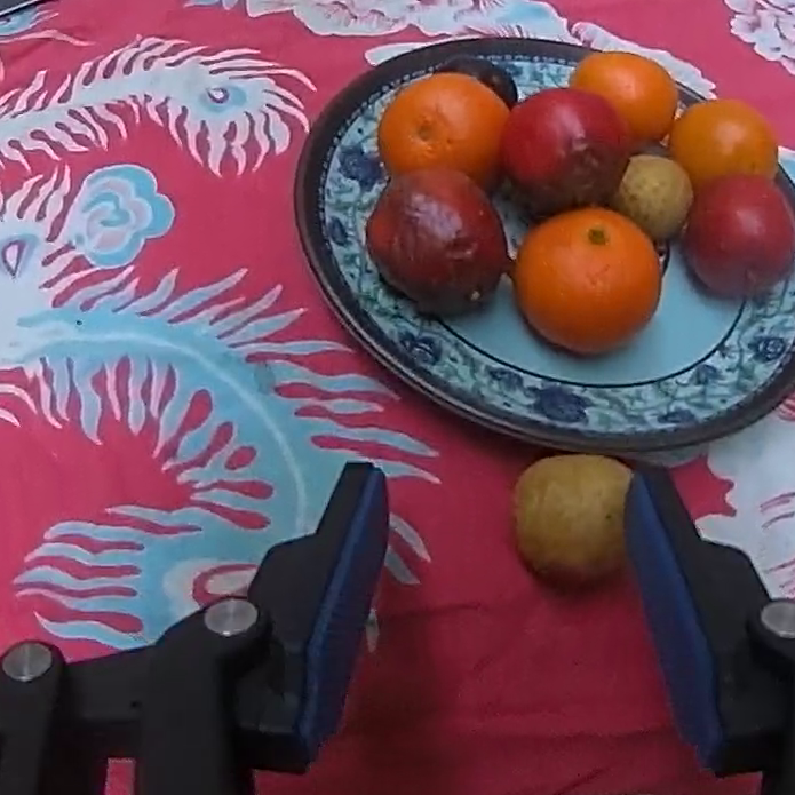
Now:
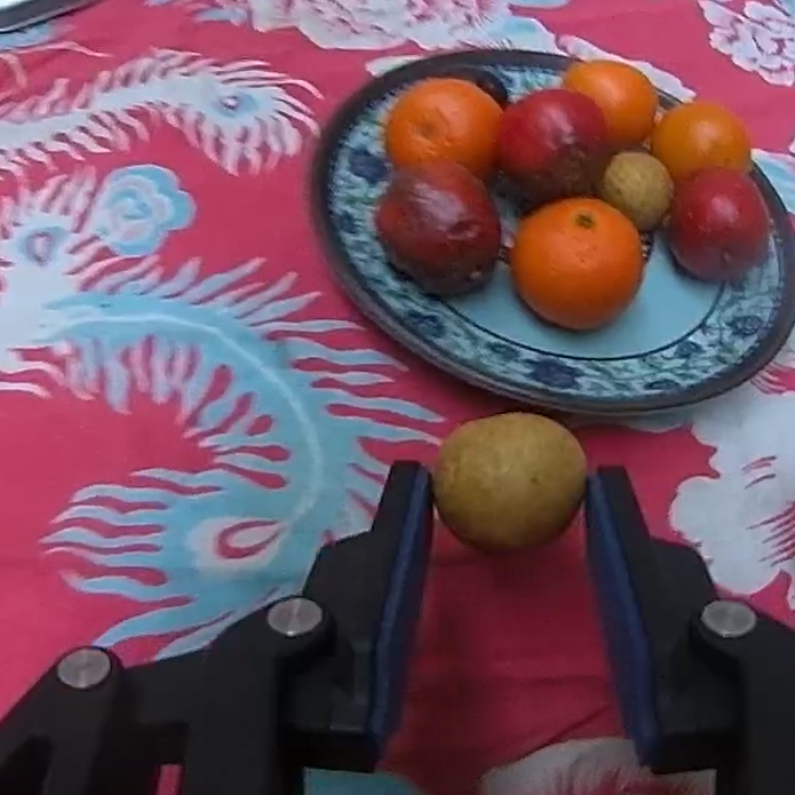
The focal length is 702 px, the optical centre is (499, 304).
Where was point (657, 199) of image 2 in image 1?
[675, 208]
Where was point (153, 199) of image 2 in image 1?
[132, 203]
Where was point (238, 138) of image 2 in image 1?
[224, 135]
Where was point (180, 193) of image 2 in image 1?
[160, 197]
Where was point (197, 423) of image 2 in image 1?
[174, 455]
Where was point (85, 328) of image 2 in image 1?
[57, 348]
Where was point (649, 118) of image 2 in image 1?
[667, 116]
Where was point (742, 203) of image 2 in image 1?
[768, 214]
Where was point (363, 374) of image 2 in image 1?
[351, 402]
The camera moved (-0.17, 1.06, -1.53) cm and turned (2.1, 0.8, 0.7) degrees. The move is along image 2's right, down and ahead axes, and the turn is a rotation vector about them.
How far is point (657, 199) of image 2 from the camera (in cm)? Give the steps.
In image 1: (675, 208)
Lens distortion: small
With the camera's turn undone = (675, 208) rotated by (-2.1, -0.8, -0.7) degrees = (663, 232)
Disparity in y = 232 - 199 = 33 px
Pixels from centre = 232 - 304 = -72 px
Depth = (focal length * move down - pixels from centre * move ahead) / disparity = (702 * 1.06 - (-72) * (-1.53)) / 33 = (744.12 - 110.16) / 33 = 633.96 / 33 = 19.2 cm
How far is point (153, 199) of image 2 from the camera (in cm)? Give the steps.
In image 1: (132, 203)
Lens distortion: too large to triangulate
Estimated depth ~ 18.5 cm
